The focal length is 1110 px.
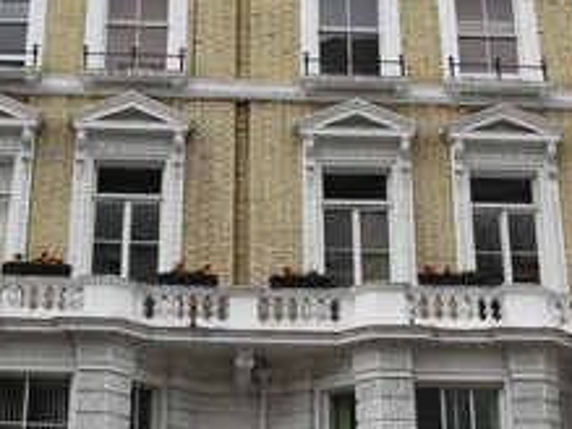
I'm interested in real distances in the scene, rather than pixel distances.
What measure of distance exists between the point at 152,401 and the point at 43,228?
3.60m

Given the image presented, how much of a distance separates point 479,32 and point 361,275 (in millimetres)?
5467

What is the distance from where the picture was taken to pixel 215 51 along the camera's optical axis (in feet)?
66.9

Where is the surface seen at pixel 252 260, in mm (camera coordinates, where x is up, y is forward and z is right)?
(-769, 18982, -586)

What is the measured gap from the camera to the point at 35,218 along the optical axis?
1896cm

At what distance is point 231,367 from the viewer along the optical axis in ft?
59.0

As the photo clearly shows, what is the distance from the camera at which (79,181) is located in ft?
62.9

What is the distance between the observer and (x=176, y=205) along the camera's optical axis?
19139 millimetres

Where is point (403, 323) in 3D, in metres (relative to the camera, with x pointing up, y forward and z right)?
(-1.63, 17.07, 1.76)

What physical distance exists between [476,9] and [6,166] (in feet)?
30.7

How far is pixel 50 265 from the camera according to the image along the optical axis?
57.0ft

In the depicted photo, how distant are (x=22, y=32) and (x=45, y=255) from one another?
4890mm

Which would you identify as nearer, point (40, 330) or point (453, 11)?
point (40, 330)

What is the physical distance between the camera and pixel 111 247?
19154 millimetres

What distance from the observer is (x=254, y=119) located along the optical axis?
19.9m

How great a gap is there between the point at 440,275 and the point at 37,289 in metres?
6.43

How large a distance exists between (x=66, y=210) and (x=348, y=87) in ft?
18.0

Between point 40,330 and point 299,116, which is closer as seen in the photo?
point 40,330

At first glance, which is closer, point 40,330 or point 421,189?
point 40,330

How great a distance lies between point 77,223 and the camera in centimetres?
1894

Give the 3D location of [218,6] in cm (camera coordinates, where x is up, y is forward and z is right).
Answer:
(391, 2079, -128)
